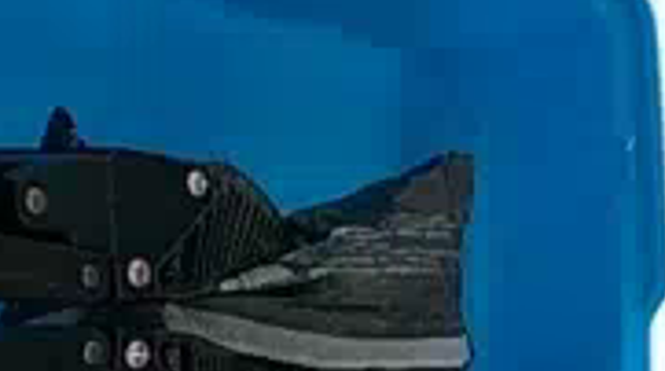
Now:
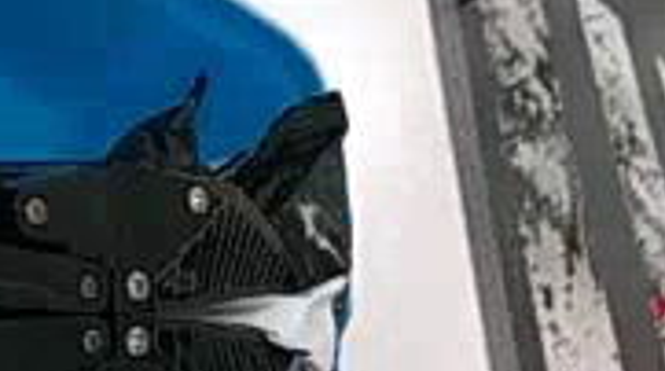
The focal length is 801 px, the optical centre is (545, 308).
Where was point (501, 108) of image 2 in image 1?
out of view
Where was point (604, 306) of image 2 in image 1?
out of view
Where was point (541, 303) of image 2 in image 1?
out of view
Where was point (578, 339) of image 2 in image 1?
out of view
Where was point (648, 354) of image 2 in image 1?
out of view
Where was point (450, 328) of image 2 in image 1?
out of view
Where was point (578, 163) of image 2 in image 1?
out of view
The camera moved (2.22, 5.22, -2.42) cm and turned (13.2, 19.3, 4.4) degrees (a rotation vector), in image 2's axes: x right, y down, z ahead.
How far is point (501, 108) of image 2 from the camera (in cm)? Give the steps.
In image 1: out of view, so can't triangulate
Estimated depth ≈ 229.1 cm
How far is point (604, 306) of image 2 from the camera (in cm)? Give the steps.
In image 1: out of view, so can't triangulate
Estimated depth ≈ 235.9 cm
